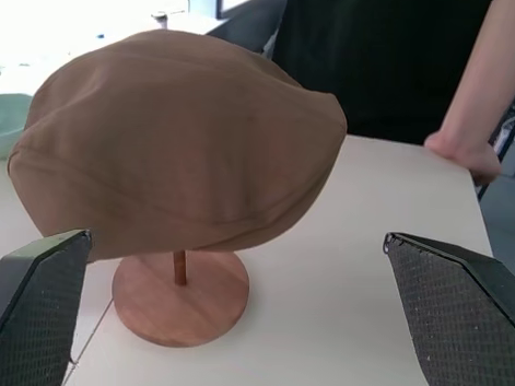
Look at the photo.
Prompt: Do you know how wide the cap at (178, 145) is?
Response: ~207 mm.

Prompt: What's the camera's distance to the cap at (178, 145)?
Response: ~254 mm.

